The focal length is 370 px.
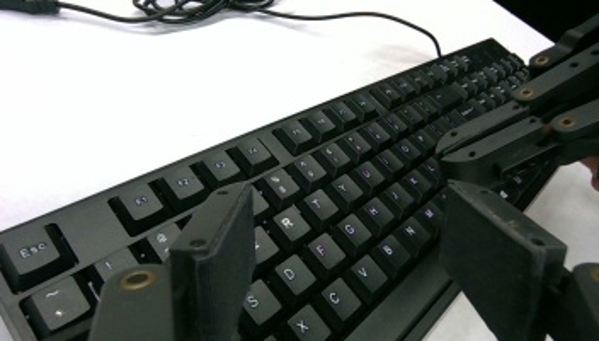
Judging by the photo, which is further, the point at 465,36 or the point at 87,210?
the point at 465,36

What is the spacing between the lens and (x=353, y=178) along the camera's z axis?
7.62 inches

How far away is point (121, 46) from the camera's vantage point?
23.7cm

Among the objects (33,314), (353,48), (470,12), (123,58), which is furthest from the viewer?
(470,12)

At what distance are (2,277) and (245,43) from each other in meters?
0.207

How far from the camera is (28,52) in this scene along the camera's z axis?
0.213 m

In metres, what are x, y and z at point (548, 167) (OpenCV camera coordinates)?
(0.185, -0.002, 0.262)

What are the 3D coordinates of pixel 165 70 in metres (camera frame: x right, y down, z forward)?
(-0.082, -0.061, 0.235)

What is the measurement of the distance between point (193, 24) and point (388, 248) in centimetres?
21.0

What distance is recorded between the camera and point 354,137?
0.211m

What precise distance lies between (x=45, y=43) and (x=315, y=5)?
21.6 cm

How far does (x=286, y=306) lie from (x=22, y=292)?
89mm

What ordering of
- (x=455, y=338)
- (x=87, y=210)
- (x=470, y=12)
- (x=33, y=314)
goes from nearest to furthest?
1. (x=33, y=314)
2. (x=87, y=210)
3. (x=455, y=338)
4. (x=470, y=12)

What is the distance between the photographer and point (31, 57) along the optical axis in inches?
8.33

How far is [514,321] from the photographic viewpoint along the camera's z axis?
0.070 meters

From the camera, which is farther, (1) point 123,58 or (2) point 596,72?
(1) point 123,58

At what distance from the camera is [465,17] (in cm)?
43.5

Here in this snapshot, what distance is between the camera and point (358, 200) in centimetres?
18.5

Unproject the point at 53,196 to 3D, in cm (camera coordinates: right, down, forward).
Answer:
(-10.6, 1.2, 16.5)

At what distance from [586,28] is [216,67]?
0.205 meters

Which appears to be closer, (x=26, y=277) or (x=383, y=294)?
(x=26, y=277)

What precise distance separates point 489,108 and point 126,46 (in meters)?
0.260

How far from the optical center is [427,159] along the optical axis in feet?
0.720
